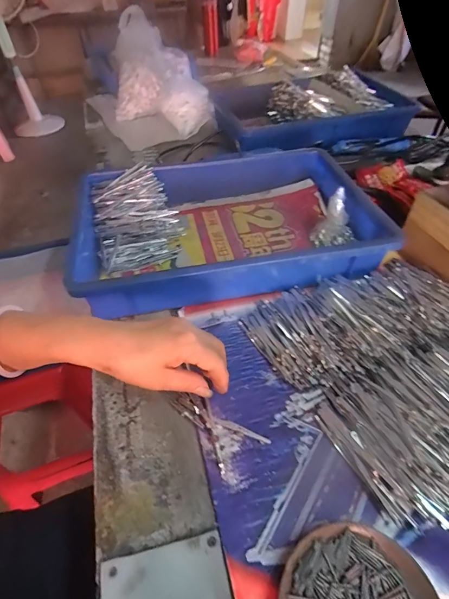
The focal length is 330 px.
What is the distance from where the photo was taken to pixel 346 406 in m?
0.344

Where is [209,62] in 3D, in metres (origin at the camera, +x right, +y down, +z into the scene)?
(-0.066, -1.014, 1.407)

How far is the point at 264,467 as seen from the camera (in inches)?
12.37

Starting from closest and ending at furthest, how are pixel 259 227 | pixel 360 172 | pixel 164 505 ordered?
pixel 164 505
pixel 259 227
pixel 360 172

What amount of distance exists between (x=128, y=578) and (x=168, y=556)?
0.104 ft

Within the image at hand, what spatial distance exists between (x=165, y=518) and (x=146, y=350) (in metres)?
0.148

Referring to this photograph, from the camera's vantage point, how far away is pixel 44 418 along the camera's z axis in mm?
1032

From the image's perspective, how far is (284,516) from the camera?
11.30 inches

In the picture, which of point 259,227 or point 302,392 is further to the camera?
point 259,227

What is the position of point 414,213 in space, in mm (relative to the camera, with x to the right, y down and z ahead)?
(273, -124, 474)

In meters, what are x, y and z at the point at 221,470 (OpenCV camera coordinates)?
(-0.003, 0.160, 0.308)

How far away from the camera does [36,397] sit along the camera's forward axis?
0.607 metres

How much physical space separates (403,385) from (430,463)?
76mm

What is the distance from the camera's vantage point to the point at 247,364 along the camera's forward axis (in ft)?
1.285

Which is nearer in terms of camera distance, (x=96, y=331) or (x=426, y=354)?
(x=96, y=331)

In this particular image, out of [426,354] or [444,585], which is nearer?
[444,585]

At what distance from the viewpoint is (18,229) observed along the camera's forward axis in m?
1.894

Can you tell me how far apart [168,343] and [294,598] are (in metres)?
0.211

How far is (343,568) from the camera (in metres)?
0.255

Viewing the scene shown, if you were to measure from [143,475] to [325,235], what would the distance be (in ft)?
1.352

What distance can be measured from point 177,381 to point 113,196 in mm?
358

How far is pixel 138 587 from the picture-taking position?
0.249 m

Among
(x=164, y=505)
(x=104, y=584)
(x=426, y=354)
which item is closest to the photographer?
(x=104, y=584)
